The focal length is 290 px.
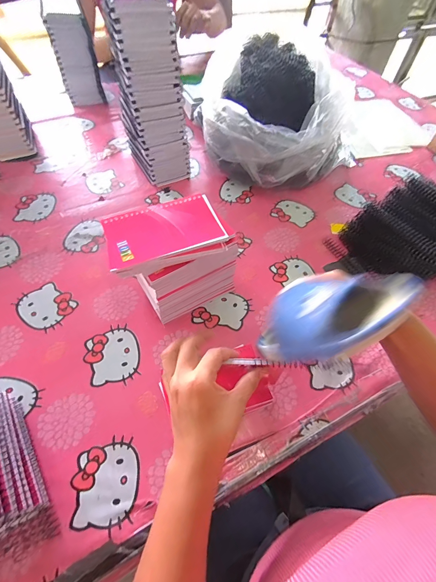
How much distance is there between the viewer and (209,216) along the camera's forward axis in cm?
36.1

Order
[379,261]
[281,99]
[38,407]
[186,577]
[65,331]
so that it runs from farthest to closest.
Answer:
[281,99] > [379,261] > [65,331] > [38,407] > [186,577]

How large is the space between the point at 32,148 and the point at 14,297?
0.410 m

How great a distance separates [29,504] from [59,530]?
0.156 ft

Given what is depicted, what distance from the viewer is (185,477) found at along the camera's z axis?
0.249m

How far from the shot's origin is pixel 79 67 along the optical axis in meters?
0.737

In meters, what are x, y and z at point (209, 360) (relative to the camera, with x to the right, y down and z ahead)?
(-0.008, 0.068, 0.285)

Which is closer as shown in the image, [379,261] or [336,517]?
[336,517]

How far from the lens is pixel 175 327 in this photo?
1.446ft

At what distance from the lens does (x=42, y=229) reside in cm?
54.2

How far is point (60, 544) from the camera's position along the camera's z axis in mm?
293

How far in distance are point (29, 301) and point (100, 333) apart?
13.4cm

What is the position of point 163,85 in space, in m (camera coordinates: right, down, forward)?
(-0.093, -0.350, 0.491)

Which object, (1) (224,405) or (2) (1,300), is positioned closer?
(1) (224,405)

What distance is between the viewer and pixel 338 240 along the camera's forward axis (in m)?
0.541

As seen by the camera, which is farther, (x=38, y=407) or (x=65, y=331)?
(x=65, y=331)

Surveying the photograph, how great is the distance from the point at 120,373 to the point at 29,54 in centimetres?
170.5

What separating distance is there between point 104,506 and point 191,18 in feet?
3.759

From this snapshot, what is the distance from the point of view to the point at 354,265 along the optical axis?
511 millimetres

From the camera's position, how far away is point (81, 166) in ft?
2.144

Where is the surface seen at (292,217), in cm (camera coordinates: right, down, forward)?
(15.1, -15.0, 58.6)

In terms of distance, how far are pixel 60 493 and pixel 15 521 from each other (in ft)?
0.218

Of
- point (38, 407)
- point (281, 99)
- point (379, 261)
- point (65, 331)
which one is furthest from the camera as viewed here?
point (281, 99)
